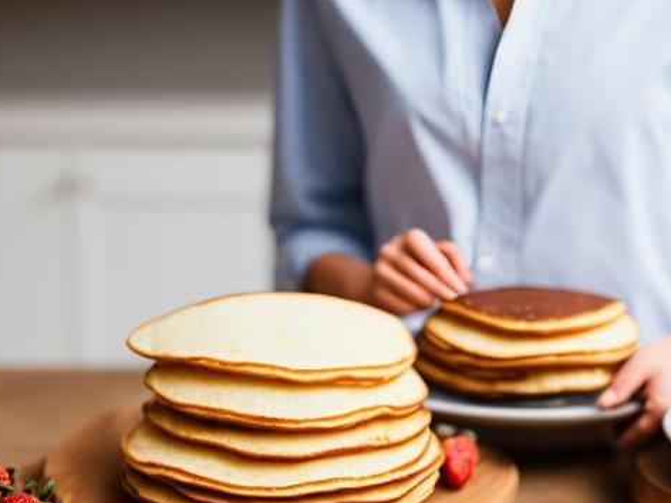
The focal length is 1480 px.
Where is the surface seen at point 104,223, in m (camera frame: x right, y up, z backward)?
(-0.58, 0.07, -3.74)

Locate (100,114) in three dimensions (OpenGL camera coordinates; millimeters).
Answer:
(-609, 356, -3868)

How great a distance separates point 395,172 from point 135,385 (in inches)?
15.0

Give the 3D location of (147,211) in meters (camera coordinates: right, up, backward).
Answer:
(-0.47, 0.10, -3.73)

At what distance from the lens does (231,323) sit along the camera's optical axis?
3.98 feet

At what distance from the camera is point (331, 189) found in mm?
1835

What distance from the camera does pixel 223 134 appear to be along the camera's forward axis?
12.0ft

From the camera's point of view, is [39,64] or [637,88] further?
[39,64]

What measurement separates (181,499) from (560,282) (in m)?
0.64

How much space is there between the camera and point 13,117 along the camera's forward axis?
374cm

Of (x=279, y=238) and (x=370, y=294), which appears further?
(x=279, y=238)

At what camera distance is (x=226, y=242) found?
3.73 metres

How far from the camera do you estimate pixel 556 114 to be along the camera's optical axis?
1605mm

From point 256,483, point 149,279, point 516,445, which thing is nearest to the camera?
point 256,483

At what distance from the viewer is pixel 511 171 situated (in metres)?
1.64

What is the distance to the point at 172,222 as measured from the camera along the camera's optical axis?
373 centimetres

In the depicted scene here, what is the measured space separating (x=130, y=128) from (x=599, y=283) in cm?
221

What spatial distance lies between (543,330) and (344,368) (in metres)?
0.27

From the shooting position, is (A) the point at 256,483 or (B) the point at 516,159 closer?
(A) the point at 256,483

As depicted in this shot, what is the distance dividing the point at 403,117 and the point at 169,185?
6.97 ft

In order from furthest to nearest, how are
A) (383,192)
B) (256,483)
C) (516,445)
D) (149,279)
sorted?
(149,279), (383,192), (516,445), (256,483)

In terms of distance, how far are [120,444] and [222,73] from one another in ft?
10.1

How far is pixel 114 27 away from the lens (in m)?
4.38
